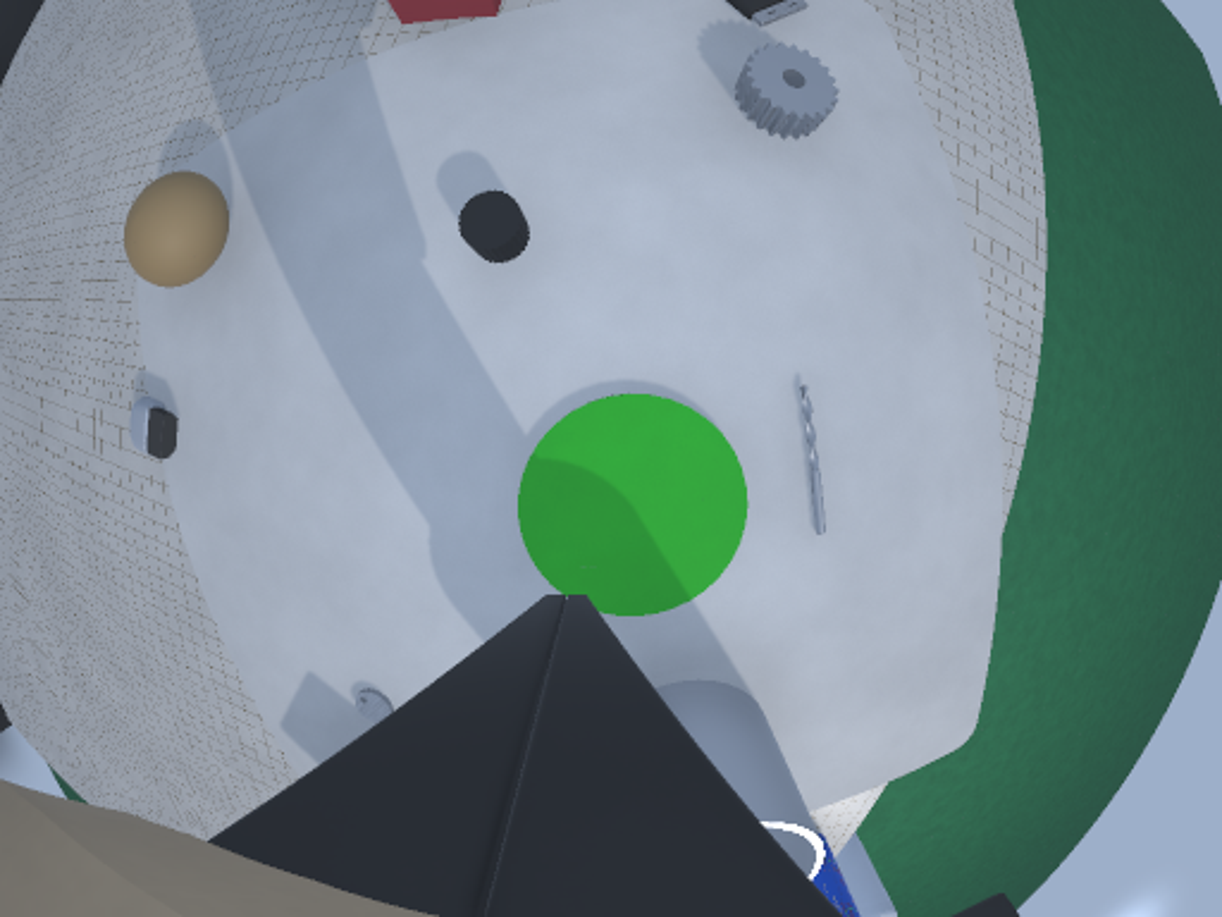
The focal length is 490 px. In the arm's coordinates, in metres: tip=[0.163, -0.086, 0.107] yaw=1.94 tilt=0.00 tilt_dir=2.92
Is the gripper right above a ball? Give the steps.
Ball: pixel (175, 228)
Spot straight below the gripper: (581, 517)
Offset right in the image: about -0.163 m
Offset up in the image: about 0.127 m
Image right, in the arm's axes = (cos(yaw), sin(yaw)) = (cos(1.94), sin(1.94)) = (-0.361, 0.933)
Image up, in the arm's axes = (-sin(yaw), cos(yaw)) = (-0.933, -0.361)
Move = offset right * image right + offset up * image up = -0.163 * (-0.361, 0.933) + 0.127 * (-0.933, -0.361) = (-0.060, -0.198) m
Goal = tip + move = (0.163, -0.086) + (-0.060, -0.198) = (0.103, -0.284) m
Length of the move = sqrt((-0.060)^2 + (-0.198)^2) = 0.207 m
Lined up (within 0.02 m)? 0.207 >= 0.02, so no
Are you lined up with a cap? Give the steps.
Cap: pixel (495, 225)
Spot straight below the gripper: (581, 517)
Offset right in the image: about -0.027 m
Offset up in the image: about 0.108 m
Image right, in the arm's axes = (cos(yaw), sin(yaw)) = (cos(1.94), sin(1.94)) = (-0.361, 0.933)
Image up, in the arm's axes = (-sin(yaw), cos(yaw)) = (-0.933, -0.361)
Move = offset right * image right + offset up * image up = -0.027 * (-0.361, 0.933) + 0.108 * (-0.933, -0.361) = (-0.091, -0.064) m
Goal = tip + move = (0.163, -0.086) + (-0.091, -0.064) = (0.072, -0.150) m
Length of the move = sqrt((-0.091)^2 + (-0.064)^2) = 0.111 m
Lined up (within 0.02 m)? 0.111 >= 0.02, so no
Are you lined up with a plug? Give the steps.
Plug: pixel (153, 428)
Spot straight below the gripper: (581, 517)
Offset right in the image: about -0.216 m
Offset up in the image: about 0.045 m
Image right, in the arm's axes = (cos(yaw), sin(yaw)) = (cos(1.94), sin(1.94)) = (-0.361, 0.933)
Image up, in the arm's axes = (-sin(yaw), cos(yaw)) = (-0.933, -0.361)
Move = offset right * image right + offset up * image up = -0.216 * (-0.361, 0.933) + 0.045 * (-0.933, -0.361) = (0.036, -0.218) m
Goal = tip + move = (0.163, -0.086) + (0.036, -0.218) = (0.199, -0.304) m
Length of the move = sqrt(0.036^2 + (-0.218)^2) = 0.221 m
Lined up (within 0.02 m)? 0.221 >= 0.02, so no
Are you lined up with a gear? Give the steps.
Gear: pixel (781, 101)
Spot straight below the gripper: (581, 517)
Offset right in the image: about 0.080 m
Offset up in the image: about 0.163 m
Image right, in the arm's axes = (cos(yaw), sin(yaw)) = (cos(1.94), sin(1.94)) = (-0.361, 0.933)
Image up, in the arm's axes = (-sin(yaw), cos(yaw)) = (-0.933, -0.361)
Move = offset right * image right + offset up * image up = 0.080 * (-0.361, 0.933) + 0.163 * (-0.933, -0.361) = (-0.181, 0.016) m
Goal = tip + move = (0.163, -0.086) + (-0.181, 0.016) = (-0.018, -0.070) m
Length of the move = sqrt((-0.181)^2 + 0.016^2) = 0.182 m
Lined up (within 0.02 m)? 0.182 >= 0.02, so no
